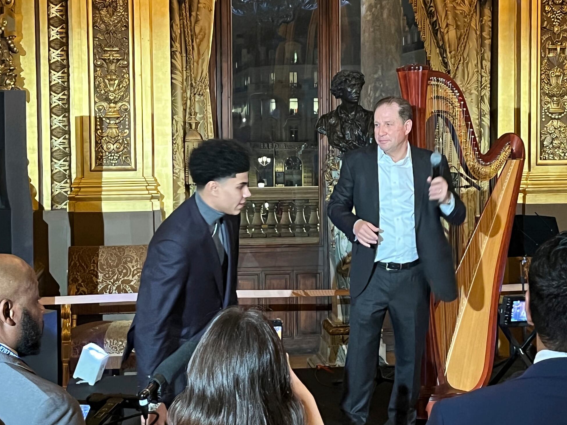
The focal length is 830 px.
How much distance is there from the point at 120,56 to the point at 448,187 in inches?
106

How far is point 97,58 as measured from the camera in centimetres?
541

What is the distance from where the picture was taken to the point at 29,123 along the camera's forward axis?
5.45 metres

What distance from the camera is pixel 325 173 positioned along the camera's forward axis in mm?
5899

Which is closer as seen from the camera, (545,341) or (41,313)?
(545,341)

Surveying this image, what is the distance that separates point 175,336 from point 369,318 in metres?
1.41

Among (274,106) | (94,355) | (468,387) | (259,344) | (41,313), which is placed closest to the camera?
(259,344)

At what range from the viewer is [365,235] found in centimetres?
355

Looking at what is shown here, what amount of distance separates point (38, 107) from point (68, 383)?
197cm

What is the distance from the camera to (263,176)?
6.14m

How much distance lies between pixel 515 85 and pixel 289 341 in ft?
7.96

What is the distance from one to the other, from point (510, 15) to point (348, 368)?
3.05 metres

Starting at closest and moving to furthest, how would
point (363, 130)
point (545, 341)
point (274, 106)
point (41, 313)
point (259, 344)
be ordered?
point (545, 341) < point (259, 344) < point (41, 313) < point (363, 130) < point (274, 106)

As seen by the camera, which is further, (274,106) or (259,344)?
(274,106)

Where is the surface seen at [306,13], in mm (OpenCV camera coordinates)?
(170, -1452, 6039)

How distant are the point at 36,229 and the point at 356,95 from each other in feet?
7.46

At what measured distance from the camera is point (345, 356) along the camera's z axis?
15.7 ft

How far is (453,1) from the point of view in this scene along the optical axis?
5.69 meters

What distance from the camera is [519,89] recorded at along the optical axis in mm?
5715

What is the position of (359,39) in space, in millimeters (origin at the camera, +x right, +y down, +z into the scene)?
(558, -1277, 6107)

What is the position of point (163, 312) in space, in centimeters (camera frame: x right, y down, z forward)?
(-37, 31, 259)

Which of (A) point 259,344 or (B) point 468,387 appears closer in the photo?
(A) point 259,344

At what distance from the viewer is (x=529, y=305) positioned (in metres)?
1.45
